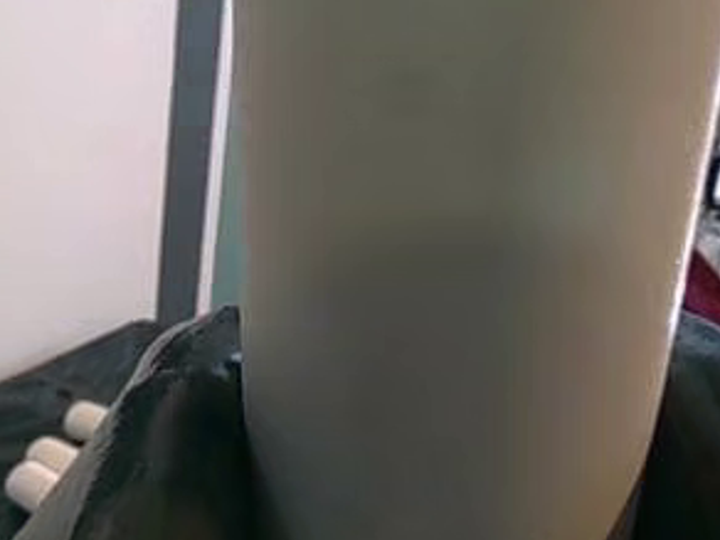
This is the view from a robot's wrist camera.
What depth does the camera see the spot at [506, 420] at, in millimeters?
64 mm
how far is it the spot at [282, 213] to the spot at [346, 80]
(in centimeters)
1.0 cm
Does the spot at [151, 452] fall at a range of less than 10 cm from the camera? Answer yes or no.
Yes
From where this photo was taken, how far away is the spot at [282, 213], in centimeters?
6.5 cm
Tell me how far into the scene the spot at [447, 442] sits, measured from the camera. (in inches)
2.5 in
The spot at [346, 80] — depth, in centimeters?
6.0 cm
